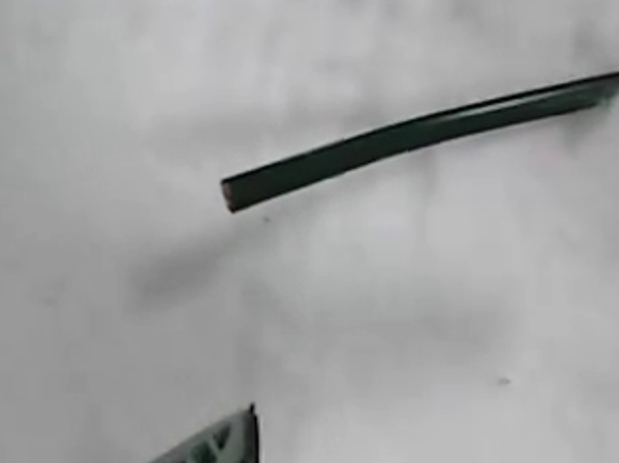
1. Depth of point column 38, row 374 from the viewer (inches)?
roughly 6.6in
2. Can you tell how far point column 6, row 36 is from the camera (inches)?
roughly 6.8in
3. Determine whether point column 72, row 46 is positioned at a distance of less than 4in from the camera. Answer yes or no.
no
4. Kindly provide the distance between point column 6, row 36 and point column 38, row 374. In inches, please.
roughly 2.5in
5. Please verify whether the lens is less than 10in from point column 34, row 44. Answer yes or no.
yes
6. How far from the camera would you say point column 140, row 157 is (inches)?
roughly 6.6in
7. Point column 86, row 92 is how far from the camera (inches)?
roughly 6.7in
8. How far away does point column 134, row 342 sit from the point where this was shot (inches)?
roughly 6.5in
